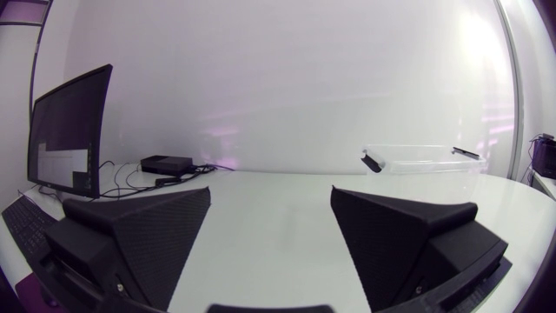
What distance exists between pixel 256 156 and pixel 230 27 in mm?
587

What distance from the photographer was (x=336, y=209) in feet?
0.34

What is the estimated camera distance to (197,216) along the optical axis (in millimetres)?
92

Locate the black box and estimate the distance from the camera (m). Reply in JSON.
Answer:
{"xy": [165, 163], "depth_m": 0.747}

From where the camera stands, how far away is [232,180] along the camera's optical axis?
0.72m

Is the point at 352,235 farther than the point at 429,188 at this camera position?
No

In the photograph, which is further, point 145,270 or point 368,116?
point 368,116

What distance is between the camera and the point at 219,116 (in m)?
0.84

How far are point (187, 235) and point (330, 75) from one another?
767 millimetres

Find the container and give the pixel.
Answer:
[424, 158]

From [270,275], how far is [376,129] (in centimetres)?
68.2

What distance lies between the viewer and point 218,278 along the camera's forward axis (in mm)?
255

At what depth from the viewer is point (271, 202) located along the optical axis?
546mm

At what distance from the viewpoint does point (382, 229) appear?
0.203 feet

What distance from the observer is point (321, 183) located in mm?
682

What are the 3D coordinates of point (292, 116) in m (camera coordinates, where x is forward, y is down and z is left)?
(0.780, -0.099, -0.090)

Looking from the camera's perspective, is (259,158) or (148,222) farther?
(259,158)

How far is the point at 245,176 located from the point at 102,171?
0.76 metres

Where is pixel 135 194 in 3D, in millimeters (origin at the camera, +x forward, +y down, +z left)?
(538, 178, 453)
